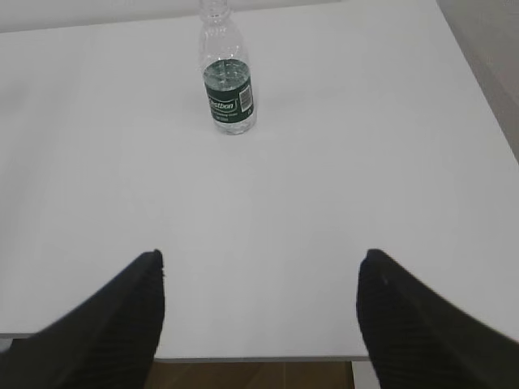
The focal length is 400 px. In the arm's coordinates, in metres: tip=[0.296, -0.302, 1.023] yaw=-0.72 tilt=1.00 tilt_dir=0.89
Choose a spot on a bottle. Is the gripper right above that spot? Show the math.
Bottle: pixel (228, 74)
Going straight down, the gripper lands at: (267, 376)
Error right in the picture ≈ -0.038 m
Error up in the picture ≈ 0.304 m
Picture right, in the arm's axes = (cos(yaw), sin(yaw)) = (cos(-0.72), sin(-0.72)) = (0.752, -0.659)
Picture up, in the arm's axes = (-sin(yaw), cos(yaw)) = (0.659, 0.752)
Move = error right · picture right + error up · picture up = -0.038 · (0.752, -0.659) + 0.304 · (0.659, 0.752) = (0.172, 0.254) m
New position = tip + move = (0.296, -0.302) + (0.172, 0.254) = (0.468, -0.048) m
Distance to move = √(0.172² + 0.254²) = 0.307 m
Lined up (within 0.02 m)? 0.307 ≥ 0.02, so no
